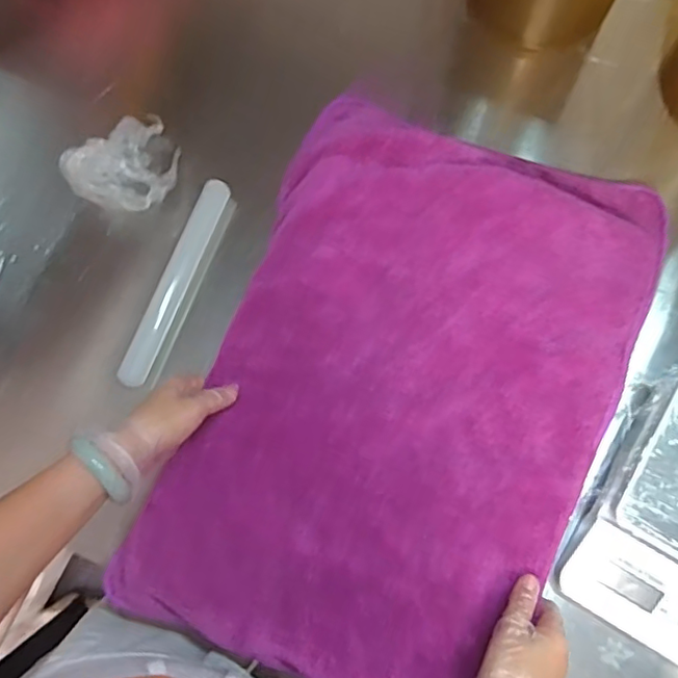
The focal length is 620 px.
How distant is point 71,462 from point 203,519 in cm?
13.3

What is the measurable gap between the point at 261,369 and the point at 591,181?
0.402 metres

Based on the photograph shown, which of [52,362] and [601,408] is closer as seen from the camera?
[601,408]

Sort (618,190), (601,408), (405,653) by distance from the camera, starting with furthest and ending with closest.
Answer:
(618,190), (601,408), (405,653)

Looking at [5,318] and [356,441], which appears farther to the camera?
[5,318]

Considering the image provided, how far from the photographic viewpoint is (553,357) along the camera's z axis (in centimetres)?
56.8

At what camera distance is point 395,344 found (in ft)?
1.888

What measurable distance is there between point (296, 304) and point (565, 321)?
254 mm

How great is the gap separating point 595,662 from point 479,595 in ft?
0.425

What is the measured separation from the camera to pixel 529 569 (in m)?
0.518

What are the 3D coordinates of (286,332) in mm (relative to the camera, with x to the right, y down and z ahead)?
(-49, -6, 579)

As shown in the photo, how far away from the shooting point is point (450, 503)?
536 mm

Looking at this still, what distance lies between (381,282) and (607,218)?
23.1cm

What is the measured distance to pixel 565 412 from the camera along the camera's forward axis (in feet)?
1.832

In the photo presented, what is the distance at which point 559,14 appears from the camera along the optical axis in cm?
68.9

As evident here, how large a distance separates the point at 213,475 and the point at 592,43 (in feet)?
2.143

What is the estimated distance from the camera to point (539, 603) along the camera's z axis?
0.510m

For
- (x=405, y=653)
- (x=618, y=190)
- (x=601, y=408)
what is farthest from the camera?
(x=618, y=190)

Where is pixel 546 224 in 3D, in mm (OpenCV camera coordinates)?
(200, -110, 599)

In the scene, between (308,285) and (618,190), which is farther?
(618,190)

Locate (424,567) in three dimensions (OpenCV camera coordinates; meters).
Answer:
(0.075, 0.199, 0.523)

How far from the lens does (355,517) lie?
538 mm

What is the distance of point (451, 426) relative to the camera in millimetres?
556
